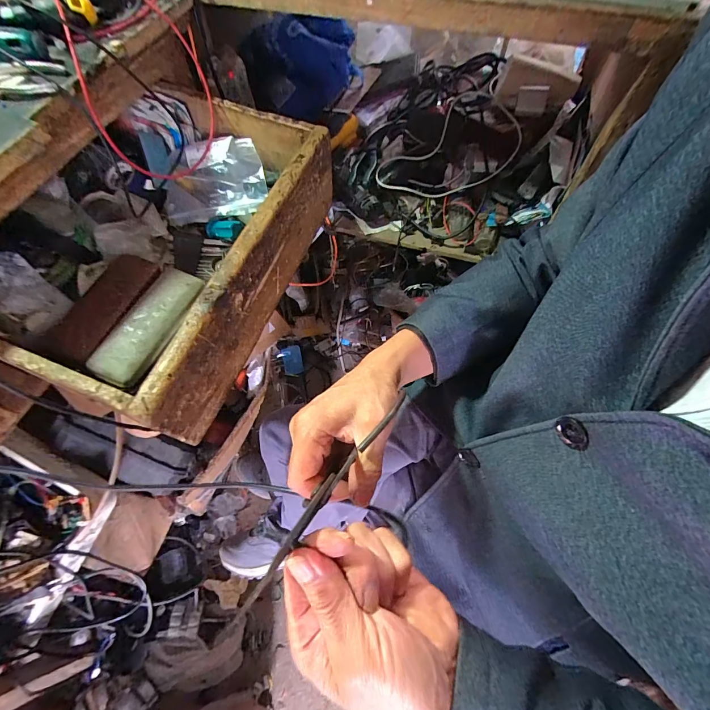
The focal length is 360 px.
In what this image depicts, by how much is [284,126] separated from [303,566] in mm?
488

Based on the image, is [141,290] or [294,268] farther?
[294,268]

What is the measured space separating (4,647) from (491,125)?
1265 mm

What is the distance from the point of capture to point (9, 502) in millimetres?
625

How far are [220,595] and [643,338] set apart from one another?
37.67 inches

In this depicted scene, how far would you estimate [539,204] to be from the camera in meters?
0.656

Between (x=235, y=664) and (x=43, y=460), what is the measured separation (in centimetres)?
57.8

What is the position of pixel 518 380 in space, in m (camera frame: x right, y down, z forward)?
(0.128, 0.020, 0.284)

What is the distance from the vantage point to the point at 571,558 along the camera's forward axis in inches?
8.29

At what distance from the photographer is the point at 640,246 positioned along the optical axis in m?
0.191

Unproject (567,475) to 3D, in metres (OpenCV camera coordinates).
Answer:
(0.136, 0.077, 0.232)

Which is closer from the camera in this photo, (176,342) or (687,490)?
(687,490)

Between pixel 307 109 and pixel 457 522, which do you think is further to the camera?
pixel 307 109

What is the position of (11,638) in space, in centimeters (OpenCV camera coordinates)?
(-58.3, 48.2, 61.4)

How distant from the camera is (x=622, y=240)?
8.00 inches

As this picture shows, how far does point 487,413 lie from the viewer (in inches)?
12.50

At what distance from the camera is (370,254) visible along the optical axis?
0.999m

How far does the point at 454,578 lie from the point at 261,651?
2.147 ft

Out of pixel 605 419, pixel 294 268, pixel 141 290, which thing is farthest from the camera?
pixel 294 268

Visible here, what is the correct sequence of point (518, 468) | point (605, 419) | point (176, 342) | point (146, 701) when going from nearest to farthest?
1. point (605, 419)
2. point (518, 468)
3. point (176, 342)
4. point (146, 701)

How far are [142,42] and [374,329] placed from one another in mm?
769

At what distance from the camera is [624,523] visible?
200 millimetres

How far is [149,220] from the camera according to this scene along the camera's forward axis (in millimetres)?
469
